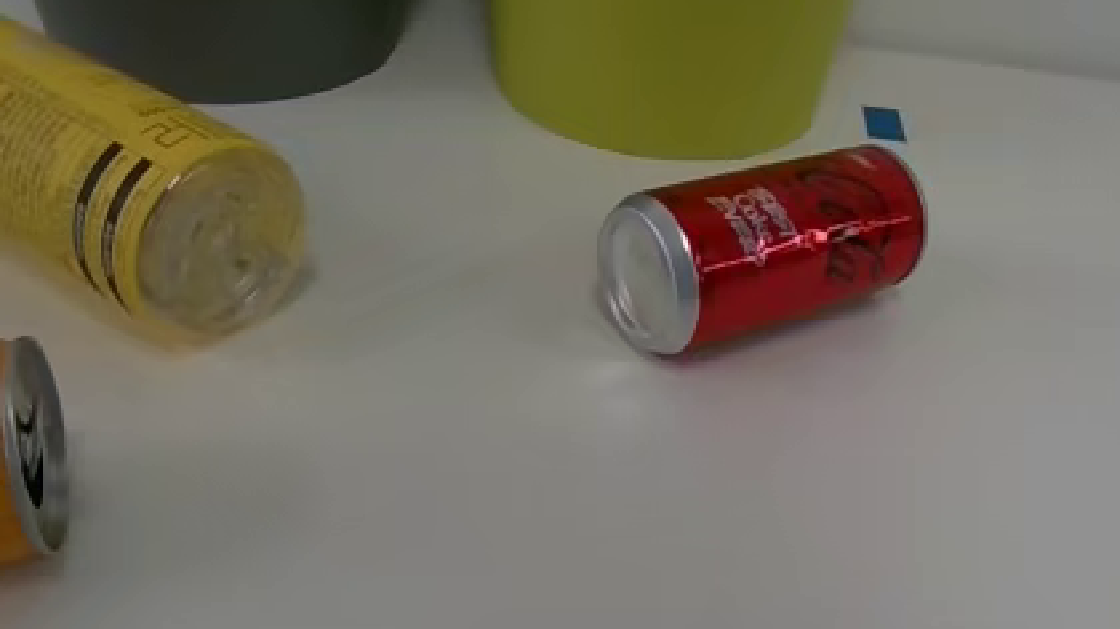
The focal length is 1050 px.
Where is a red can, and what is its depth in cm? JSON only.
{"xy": [668, 273], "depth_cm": 31.5}
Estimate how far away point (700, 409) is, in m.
0.327
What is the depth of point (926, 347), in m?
0.368
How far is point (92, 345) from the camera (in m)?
0.317
